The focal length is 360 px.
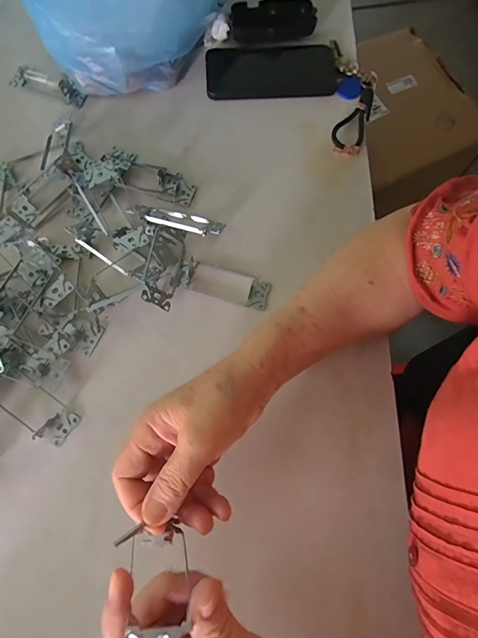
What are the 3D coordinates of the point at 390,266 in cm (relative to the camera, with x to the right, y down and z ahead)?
(13.5, -4.6, 32.3)

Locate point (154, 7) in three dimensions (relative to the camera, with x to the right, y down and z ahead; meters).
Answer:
(-0.093, -0.342, 0.401)

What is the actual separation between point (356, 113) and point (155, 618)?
541mm

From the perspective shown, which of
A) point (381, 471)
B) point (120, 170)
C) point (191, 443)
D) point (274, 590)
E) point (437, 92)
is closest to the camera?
point (191, 443)

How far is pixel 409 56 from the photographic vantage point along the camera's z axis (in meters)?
0.955

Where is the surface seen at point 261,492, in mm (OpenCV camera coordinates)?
(21, 163, 342)

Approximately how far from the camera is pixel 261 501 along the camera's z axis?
1.113ft

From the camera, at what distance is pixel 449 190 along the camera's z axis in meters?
0.312

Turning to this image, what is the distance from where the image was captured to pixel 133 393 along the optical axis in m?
0.369

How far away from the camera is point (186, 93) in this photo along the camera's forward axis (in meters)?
0.460

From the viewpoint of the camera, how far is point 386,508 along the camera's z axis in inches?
12.95

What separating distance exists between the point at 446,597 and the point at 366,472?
0.123m

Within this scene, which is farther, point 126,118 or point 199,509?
point 126,118

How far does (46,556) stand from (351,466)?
0.946 ft

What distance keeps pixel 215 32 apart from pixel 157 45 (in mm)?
102

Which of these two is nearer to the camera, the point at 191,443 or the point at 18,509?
the point at 191,443

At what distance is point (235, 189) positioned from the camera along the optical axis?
43.4 cm

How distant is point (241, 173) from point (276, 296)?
164 mm

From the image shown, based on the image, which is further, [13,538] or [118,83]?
[118,83]

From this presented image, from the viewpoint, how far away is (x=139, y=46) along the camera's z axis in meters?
0.423

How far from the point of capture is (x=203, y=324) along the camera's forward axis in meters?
0.390

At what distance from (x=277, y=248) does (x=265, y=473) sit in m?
0.236

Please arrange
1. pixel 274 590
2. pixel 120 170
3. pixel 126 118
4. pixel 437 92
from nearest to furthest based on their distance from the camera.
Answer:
pixel 274 590 → pixel 120 170 → pixel 126 118 → pixel 437 92
